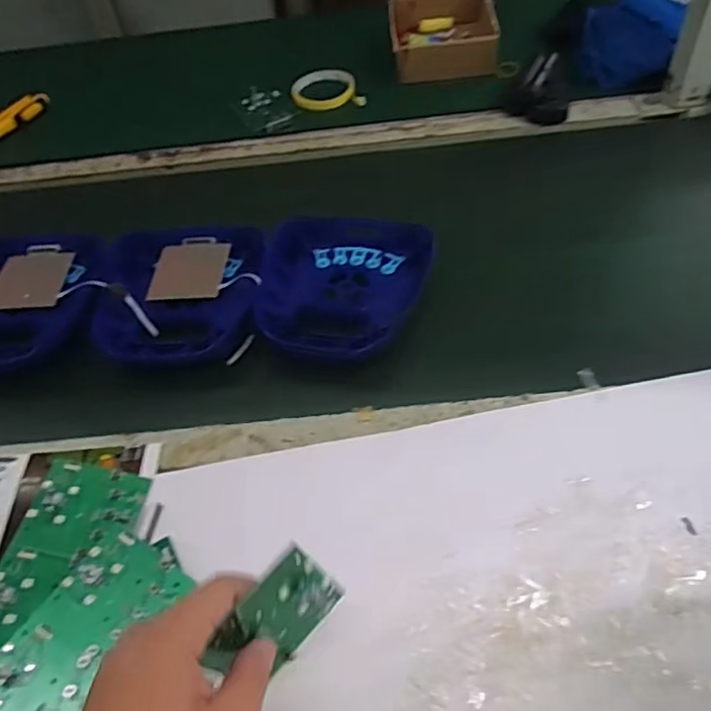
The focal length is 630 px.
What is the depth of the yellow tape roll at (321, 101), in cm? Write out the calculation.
Opposite edges: (290, 94), (356, 85)
Actual span ≈ 9.3 cm
Apparent span = √((356 − 290)² + (94 − 85)²) = 67 px
Depth = focal length × actual span / apparent span = 630 × 9.3 / 67 = 87.4 cm
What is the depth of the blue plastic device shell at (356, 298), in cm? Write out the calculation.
Opposite edges: (259, 289), (423, 289)
Actual span ≈ 16.5 cm
Apparent span = 423 − 259 = 164 px
Depth = focal length × actual span / apparent span = 630 × 16.5 / 164 = 63.4 cm
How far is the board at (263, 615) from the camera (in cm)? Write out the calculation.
Opposite edges: (318, 564), (222, 675)
Actual span ≈ 8.7 cm
Apparent span = √((318 − 222)² + (675 − 564)²) = 147 px
Depth = focal length × actual span / apparent span = 630 × 8.7 / 147 = 37.3 cm
